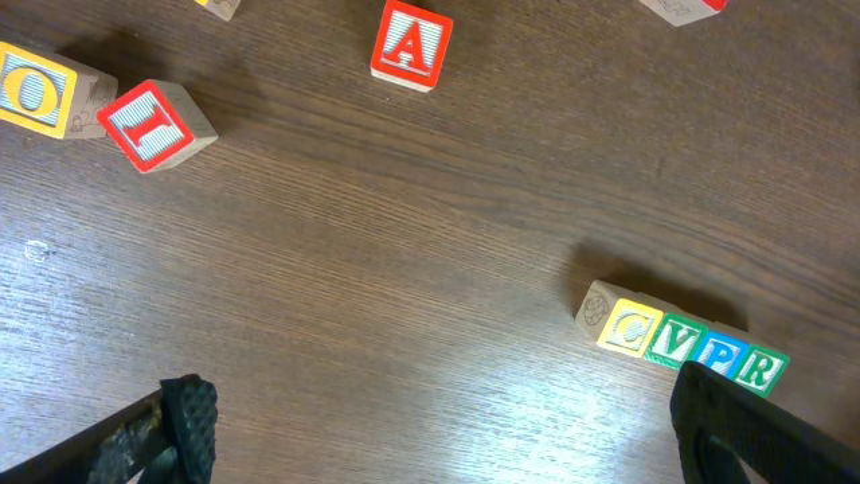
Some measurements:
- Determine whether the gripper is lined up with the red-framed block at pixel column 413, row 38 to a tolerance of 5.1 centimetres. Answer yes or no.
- No
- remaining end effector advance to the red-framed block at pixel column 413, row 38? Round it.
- Approximately 14 centimetres
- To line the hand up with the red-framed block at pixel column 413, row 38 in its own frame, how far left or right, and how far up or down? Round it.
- Left: 1 centimetre; up: 7 centimetres
